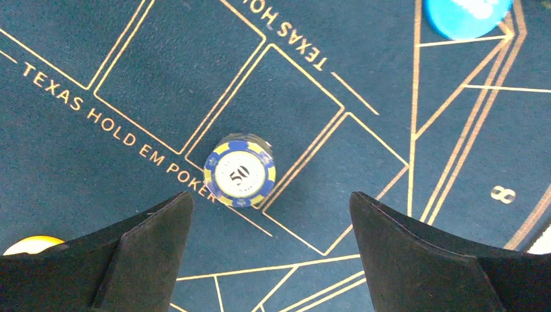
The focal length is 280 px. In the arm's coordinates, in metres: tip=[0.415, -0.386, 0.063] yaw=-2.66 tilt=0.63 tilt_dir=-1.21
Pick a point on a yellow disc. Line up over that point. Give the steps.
Yellow disc: pixel (31, 245)
Going straight down, the gripper lands at: (270, 185)
Gap right in the picture ≈ -0.156 m
Gap up in the picture ≈ -0.045 m
Picture right, in the arm's axes = (cos(yaw), sin(yaw)) = (cos(-2.66), sin(-2.66)) = (-0.886, -0.463)
Picture up, in the arm's axes = (-sin(yaw), cos(yaw)) = (0.463, -0.886)
Move = gap right × picture right + gap up × picture up = -0.156 × (-0.886, -0.463) + (-0.045) × (0.463, -0.886) = (0.117, 0.112) m
New position = tip + move = (0.415, -0.386) + (0.117, 0.112) = (0.532, -0.274) m
Length of the move = √(0.117² + 0.112²) = 0.162 m
Lined up to begin with (within 0.02 m)? 0.162 ≥ 0.02, so no
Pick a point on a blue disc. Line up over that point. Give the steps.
Blue disc: pixel (464, 19)
Going straight down, the gripper lands at: (270, 185)
Gap right in the picture ≈ 0.114 m
Gap up in the picture ≈ 0.094 m
Picture right, in the arm's axes = (cos(yaw), sin(yaw)) = (cos(-2.66), sin(-2.66)) = (-0.886, -0.463)
Picture up, in the arm's axes = (-sin(yaw), cos(yaw)) = (0.463, -0.886)
Move = gap right × picture right + gap up × picture up = 0.114 × (-0.886, -0.463) + 0.094 × (0.463, -0.886) = (-0.057, -0.136) m
New position = tip + move = (0.415, -0.386) + (-0.057, -0.136) = (0.358, -0.522) m
Length of the move = √((-0.057)² + (-0.136)²) = 0.147 m
Lined up to begin with (within 0.02 m)? 0.147 ≥ 0.02, so no
